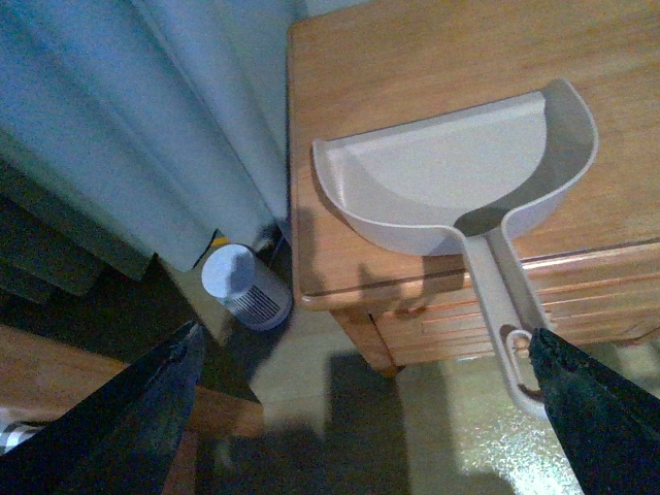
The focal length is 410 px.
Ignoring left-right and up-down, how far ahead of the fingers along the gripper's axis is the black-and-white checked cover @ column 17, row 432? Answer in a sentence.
The approach-axis offset between the TCP and the black-and-white checked cover is 13.1 cm.
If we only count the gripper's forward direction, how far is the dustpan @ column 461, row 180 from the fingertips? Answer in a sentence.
Along where the gripper points, the separation between its tips and the dustpan @ column 461, row 180 is 27.6 cm.
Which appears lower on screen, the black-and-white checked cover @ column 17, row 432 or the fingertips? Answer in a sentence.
In the 2D image, the black-and-white checked cover @ column 17, row 432 appears lower than the fingertips.
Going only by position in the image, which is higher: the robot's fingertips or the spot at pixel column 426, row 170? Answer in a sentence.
The spot at pixel column 426, row 170 is higher in the image.
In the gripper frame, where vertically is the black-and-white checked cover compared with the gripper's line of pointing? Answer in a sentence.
In the tool frame, the black-and-white checked cover's up/down displacement from the approach line is 21.5 cm down.
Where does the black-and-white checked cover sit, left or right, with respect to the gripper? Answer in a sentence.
The lateral correction needed for the black-and-white checked cover is to the left.
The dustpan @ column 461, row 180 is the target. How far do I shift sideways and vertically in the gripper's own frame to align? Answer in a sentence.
To center the dustpan @ column 461, row 180 on the tool axis, the gripper moves 11.1 cm to the right and 6.0 cm down.
